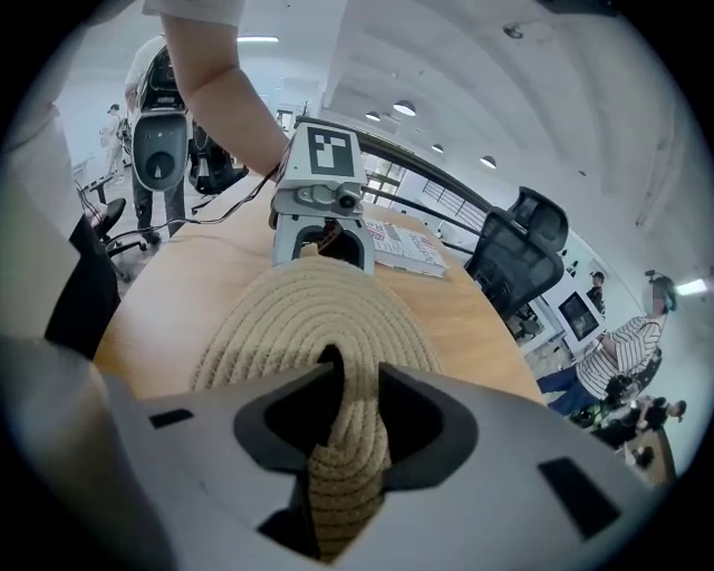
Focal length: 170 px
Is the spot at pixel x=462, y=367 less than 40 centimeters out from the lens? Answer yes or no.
yes
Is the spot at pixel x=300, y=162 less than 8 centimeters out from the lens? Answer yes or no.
no
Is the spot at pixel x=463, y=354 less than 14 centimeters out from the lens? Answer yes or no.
no
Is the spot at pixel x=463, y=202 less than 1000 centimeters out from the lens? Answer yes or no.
yes
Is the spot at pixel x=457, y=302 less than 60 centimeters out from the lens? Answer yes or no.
yes
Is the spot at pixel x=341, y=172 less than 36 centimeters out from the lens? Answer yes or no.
yes
